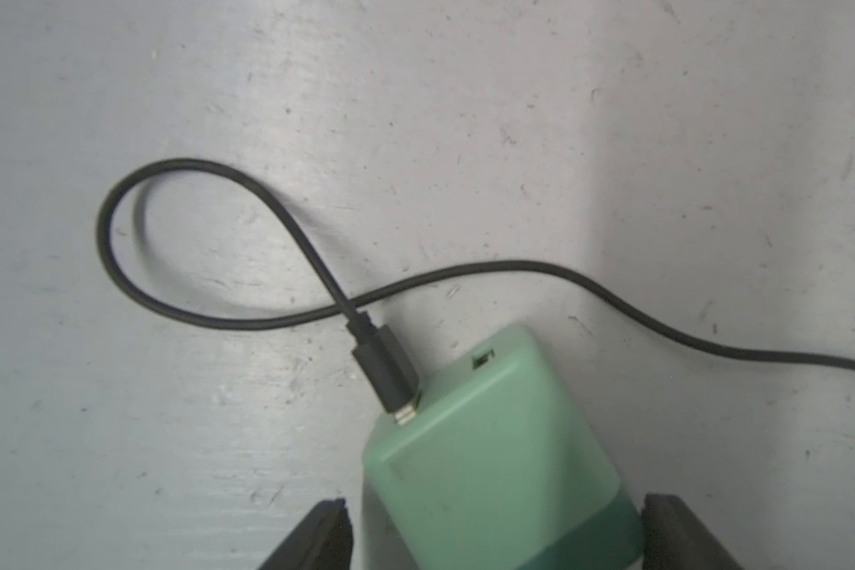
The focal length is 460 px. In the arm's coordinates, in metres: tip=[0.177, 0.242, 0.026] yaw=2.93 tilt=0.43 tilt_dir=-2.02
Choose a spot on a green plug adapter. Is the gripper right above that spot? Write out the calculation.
Green plug adapter: at (495, 480)
Where the gripper would land: (479, 511)
Offset right in the image ≈ 0.001 m
Offset up in the image ≈ 0.013 m
Image right, in the arm's axes = (cos(yaw), sin(yaw)) = (cos(2.93), sin(2.93)) = (-0.978, 0.210)
Image up, in the arm's axes = (-sin(yaw), cos(yaw)) = (-0.210, -0.978)
Move = offset right × image right + offset up × image up = 0.001 × (-0.978, 0.210) + 0.013 × (-0.210, -0.978) = (-0.004, -0.013) m
Goal = tip + move = (0.177, 0.242) + (-0.004, -0.013) = (0.173, 0.229) m
Distance to move = √((-0.004)² + (-0.013)²) = 0.014 m
Lined up (within 0.02 m)? 0.014 < 0.02, so yes
